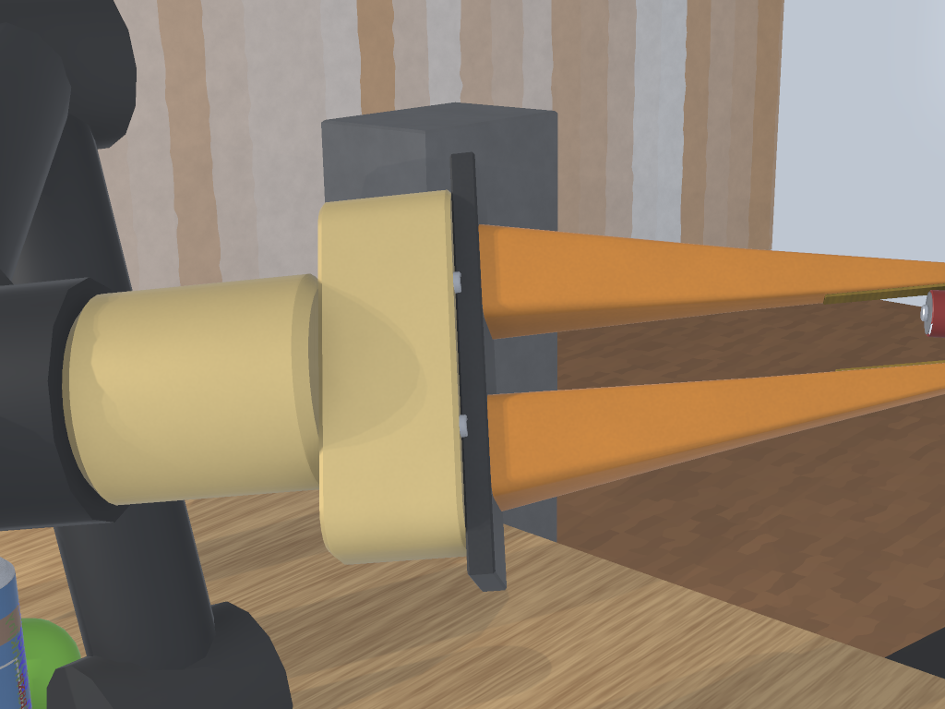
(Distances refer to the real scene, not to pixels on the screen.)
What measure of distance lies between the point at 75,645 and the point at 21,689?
0.297 ft

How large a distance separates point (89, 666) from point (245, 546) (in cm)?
46.3

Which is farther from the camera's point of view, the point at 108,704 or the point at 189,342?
the point at 108,704

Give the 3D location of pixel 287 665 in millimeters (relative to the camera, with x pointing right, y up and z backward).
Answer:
(-120, -202, -875)

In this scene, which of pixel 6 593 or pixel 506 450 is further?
pixel 6 593

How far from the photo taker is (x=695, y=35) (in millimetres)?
5264

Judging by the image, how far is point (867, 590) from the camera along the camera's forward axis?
9.065 feet

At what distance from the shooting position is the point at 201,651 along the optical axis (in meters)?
0.602

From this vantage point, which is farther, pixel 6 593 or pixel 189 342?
pixel 6 593

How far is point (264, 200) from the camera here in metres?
4.278

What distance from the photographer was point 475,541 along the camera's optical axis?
286mm

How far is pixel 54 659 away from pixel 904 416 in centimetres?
331.0

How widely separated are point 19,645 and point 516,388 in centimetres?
157.1

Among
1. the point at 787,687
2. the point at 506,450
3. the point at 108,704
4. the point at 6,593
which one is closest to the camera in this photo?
the point at 506,450

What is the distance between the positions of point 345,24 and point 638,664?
12.145 feet

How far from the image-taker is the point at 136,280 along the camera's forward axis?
407.4 centimetres

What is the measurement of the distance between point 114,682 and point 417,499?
1.118ft

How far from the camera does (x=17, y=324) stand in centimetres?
30.0

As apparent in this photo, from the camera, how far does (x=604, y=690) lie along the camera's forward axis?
2.755 ft

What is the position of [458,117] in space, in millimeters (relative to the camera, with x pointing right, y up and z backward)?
(-23, 374, -2131)

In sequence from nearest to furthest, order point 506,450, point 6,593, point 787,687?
1. point 506,450
2. point 6,593
3. point 787,687

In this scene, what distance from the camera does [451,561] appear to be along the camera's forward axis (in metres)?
1.018

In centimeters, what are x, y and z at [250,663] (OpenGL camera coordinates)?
(-10.1, -14.0, -61.2)
